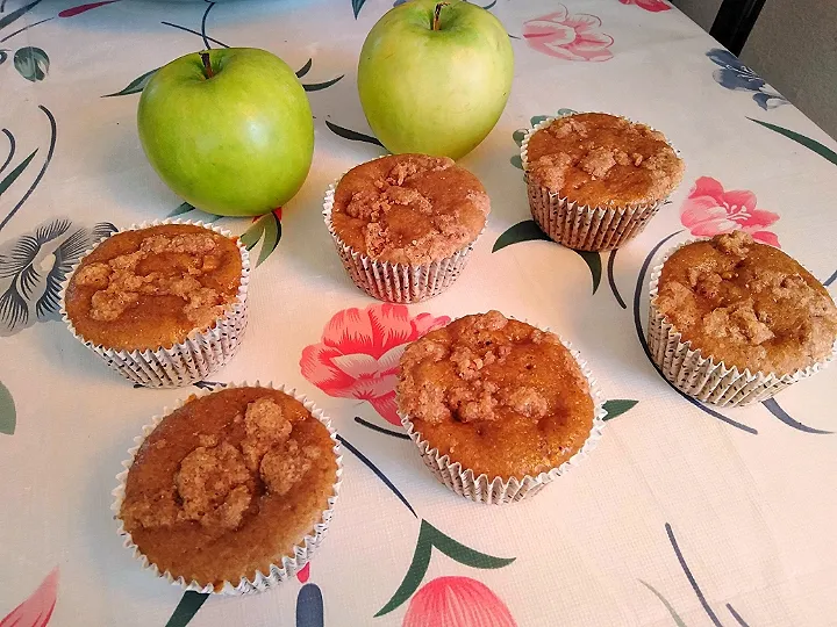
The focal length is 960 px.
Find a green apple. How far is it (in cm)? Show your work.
Location: (228, 129)
Edges: (149, 83), (305, 178)
Span in the image = sqrt((305 - 149)^2 + (178 - 83)^2) = 183 px
Real span ≈ 7.2 cm
Distance from the camera = focal length * real span / span in the image = 960 * 7.2 / 183 = 37.8 cm
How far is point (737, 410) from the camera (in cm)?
35.1
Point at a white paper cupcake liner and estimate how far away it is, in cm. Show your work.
Location: (273, 569)
Edges: (113, 504), (331, 511)
Span in the image = sqrt((331 - 113)^2 + (511 - 504)^2) = 218 px
Real span ≈ 6.9 cm
Distance from the camera = focal length * real span / span in the image = 960 * 6.9 / 218 = 30.4 cm
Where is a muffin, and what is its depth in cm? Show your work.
Location: (229, 490)
Edges: (127, 546), (331, 432)
Span in the image = sqrt((331 - 127)^2 + (546 - 432)^2) = 234 px
Real span ≈ 7.4 cm
Distance from the camera = focal length * real span / span in the image = 960 * 7.4 / 234 = 30.4 cm
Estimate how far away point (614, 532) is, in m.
0.32
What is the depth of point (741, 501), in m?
0.33
